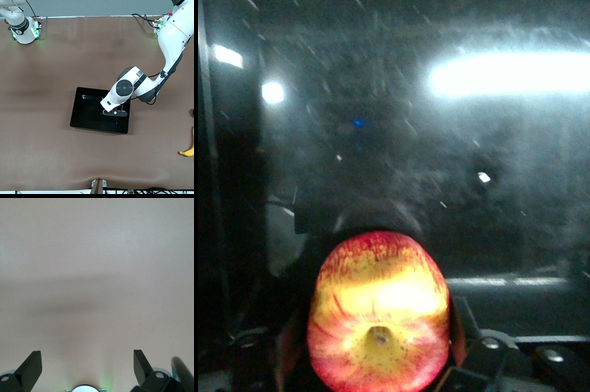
**Question:** How far is point column 488, row 252 from where the picture was taken?
**Answer:** 0.192 metres

**Question:** Estimate how far from the lens point column 311, row 350 is.
**Answer:** 0.135 metres

**Question:** Camera-to-apple @ column 379, row 314 range?
**Answer:** 0.127 metres

**Question:** Depth reading at point column 333, row 285?
**Answer:** 0.134 metres

**Question:** What's the range from the camera to point column 426, row 19?
**Answer:** 0.156 metres

